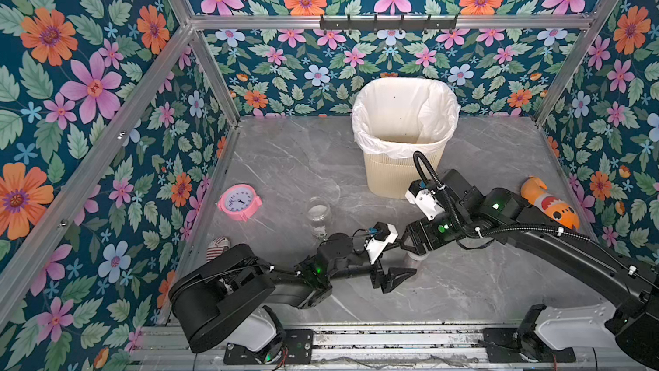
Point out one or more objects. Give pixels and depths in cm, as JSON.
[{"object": "white plastic bin liner", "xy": [402, 117], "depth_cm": 98.4}, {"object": "black hook rail", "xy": [348, 23], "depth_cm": 93.4}]
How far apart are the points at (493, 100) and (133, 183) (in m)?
1.149
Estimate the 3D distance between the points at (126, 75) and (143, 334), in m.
0.621
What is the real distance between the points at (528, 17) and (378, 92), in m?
0.505
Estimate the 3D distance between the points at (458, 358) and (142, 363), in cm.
72.2
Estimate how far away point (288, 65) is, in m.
1.083
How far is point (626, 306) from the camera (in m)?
0.423
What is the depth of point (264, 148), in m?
1.143
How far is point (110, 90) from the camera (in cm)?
69.9
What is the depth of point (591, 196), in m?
1.002
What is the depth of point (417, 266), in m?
0.881
